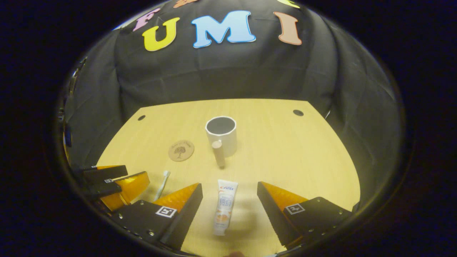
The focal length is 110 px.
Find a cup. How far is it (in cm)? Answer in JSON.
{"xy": [221, 125], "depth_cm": 32.7}
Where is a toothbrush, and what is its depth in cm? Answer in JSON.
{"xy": [165, 172], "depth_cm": 26.9}
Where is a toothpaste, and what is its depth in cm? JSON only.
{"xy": [227, 186], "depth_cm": 23.0}
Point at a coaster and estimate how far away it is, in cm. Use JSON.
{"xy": [180, 152], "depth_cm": 33.4}
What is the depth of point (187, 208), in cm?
7.9
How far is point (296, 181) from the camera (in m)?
0.23
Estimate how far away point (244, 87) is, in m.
0.60
